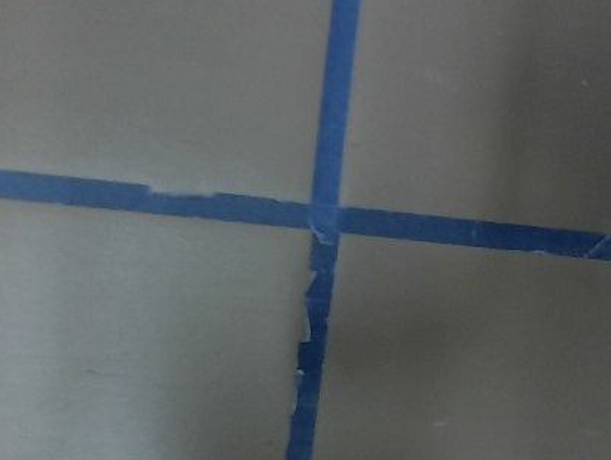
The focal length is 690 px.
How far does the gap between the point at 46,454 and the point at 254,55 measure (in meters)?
0.157

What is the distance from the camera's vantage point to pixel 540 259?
0.803 ft

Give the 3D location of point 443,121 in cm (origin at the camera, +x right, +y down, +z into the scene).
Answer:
(4.9, -3.8, 24.2)

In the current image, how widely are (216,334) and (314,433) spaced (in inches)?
2.01

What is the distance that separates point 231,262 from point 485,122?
102 millimetres

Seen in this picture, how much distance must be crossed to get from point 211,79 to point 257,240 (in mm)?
56

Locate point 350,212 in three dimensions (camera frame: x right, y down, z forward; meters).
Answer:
(0.016, -0.006, 0.244)

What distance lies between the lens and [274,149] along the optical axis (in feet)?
0.796

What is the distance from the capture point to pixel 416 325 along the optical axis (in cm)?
24.6

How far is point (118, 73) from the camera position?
242 mm

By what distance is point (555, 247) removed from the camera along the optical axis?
9.63 inches

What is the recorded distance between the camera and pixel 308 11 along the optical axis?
0.788 feet

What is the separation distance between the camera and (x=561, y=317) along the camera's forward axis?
0.246 m

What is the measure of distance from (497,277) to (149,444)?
13.9 cm

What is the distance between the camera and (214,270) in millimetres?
245

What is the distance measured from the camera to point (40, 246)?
24.4 centimetres

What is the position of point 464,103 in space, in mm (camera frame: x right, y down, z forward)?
(56, -44, 242)
